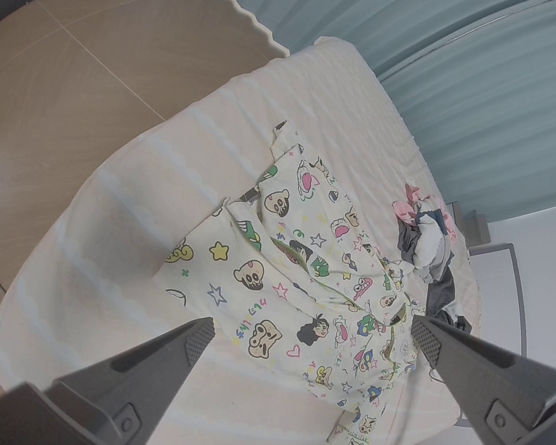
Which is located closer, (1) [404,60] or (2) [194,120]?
(2) [194,120]

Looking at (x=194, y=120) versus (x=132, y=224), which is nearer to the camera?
(x=132, y=224)

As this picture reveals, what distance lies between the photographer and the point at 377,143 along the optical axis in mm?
620

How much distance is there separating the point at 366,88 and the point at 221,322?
3.123ft

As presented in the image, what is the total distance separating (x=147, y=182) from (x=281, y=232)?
180 millimetres

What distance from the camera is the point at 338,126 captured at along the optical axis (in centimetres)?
49.2

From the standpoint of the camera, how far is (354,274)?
1.230 feet

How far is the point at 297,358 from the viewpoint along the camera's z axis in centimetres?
25.6

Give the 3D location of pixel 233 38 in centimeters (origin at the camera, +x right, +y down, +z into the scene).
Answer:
(-29.8, -103.7, 94.3)

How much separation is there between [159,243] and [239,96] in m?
0.276

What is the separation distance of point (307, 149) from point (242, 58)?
973 mm

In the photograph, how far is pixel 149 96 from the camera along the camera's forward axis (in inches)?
25.02

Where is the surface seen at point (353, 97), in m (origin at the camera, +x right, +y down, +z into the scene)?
(0.244, -0.430, 0.606)

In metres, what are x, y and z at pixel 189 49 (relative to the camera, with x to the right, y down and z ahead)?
(-0.446, -0.792, 0.765)

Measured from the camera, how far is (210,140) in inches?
11.00

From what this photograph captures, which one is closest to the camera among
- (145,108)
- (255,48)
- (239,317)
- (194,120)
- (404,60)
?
(239,317)

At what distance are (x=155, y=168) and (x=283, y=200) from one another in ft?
0.582

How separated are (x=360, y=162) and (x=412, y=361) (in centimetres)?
60.7

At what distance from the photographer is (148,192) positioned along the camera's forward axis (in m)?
0.218

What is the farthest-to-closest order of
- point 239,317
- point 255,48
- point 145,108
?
1. point 255,48
2. point 145,108
3. point 239,317

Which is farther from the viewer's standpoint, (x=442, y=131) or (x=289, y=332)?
(x=442, y=131)

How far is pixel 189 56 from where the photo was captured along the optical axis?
760mm

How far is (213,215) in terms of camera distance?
0.251 m
